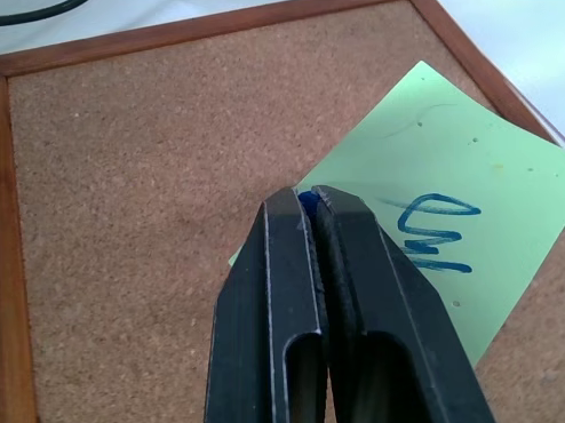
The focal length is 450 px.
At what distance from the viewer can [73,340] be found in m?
0.178

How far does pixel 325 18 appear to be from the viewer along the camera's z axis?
0.295 m

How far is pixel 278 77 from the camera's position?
0.264 meters

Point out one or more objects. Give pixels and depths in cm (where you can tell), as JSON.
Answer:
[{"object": "green note", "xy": [447, 215], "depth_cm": 10.6}, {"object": "blue-headed pushpin", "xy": [302, 197]}]

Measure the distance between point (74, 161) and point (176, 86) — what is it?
0.072 meters

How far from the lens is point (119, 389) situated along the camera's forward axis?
0.563ft

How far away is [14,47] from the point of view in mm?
262

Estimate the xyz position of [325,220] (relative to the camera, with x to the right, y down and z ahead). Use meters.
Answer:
(0.008, 0.001, 0.083)

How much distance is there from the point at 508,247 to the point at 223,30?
0.227 metres

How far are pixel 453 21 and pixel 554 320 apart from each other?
197 millimetres

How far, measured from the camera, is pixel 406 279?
6.8cm

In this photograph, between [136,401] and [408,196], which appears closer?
[408,196]

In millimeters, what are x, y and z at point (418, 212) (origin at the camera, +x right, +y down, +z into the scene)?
(33, 0, 112)

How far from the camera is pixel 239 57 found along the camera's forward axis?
269 millimetres

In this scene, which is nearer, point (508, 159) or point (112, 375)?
point (508, 159)

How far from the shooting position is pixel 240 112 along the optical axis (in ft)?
0.811

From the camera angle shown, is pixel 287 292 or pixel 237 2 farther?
pixel 237 2

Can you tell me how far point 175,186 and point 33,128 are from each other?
8.4 cm
